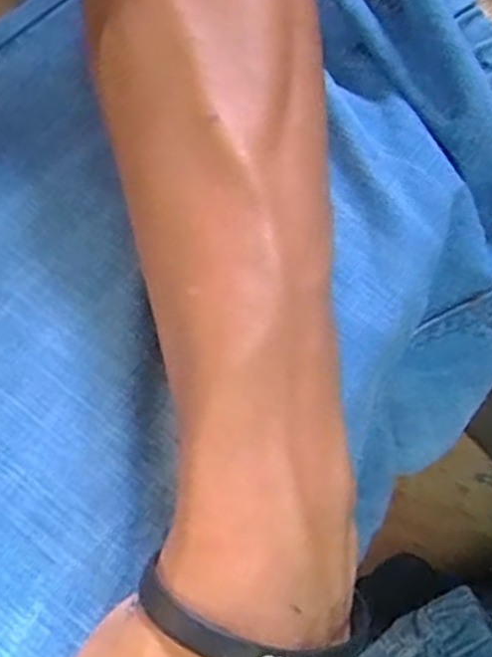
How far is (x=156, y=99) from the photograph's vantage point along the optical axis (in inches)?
9.06

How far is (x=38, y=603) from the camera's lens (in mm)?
239

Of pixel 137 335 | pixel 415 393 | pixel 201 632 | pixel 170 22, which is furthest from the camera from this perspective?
pixel 415 393

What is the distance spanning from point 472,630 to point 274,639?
0.403 m

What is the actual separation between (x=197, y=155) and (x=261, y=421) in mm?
79

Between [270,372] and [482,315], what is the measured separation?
0.121 meters

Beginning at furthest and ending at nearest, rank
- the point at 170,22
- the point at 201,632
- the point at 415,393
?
the point at 415,393
the point at 170,22
the point at 201,632

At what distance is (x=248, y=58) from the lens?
231mm

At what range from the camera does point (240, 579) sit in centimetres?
19.8

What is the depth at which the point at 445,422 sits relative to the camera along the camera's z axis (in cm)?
34.3

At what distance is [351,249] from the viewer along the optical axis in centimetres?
26.6

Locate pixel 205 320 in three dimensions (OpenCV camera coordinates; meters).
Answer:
(-0.010, -0.003, 0.212)

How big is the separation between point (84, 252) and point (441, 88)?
14.6 cm

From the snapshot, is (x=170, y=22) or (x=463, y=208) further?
(x=463, y=208)

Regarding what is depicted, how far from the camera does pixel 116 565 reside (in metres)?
0.240

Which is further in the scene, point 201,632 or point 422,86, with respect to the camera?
point 422,86

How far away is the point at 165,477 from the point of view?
0.248 m

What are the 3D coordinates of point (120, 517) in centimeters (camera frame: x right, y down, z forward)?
(-3.7, 5.7, 24.4)

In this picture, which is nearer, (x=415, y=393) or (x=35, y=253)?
(x=35, y=253)

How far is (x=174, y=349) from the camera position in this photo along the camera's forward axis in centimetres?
22.4

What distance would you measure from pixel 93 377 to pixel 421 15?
17.9 centimetres

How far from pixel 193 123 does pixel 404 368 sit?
142mm

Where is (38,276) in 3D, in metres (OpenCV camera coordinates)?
(-0.070, -0.019, 0.274)
